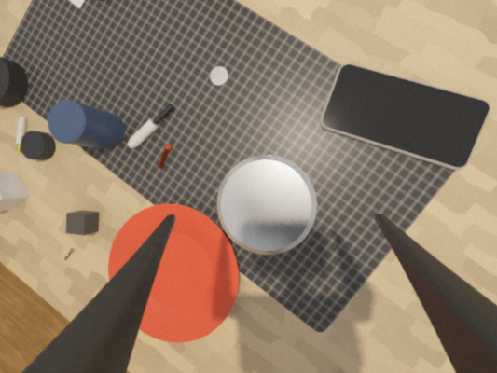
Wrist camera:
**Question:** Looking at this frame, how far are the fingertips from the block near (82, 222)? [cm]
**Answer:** About 28.9 centimeters

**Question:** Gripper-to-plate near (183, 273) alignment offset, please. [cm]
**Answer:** 8.9 centimeters left, 17.7 centimeters down

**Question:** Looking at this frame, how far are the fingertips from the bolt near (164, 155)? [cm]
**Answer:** About 23.1 centimeters

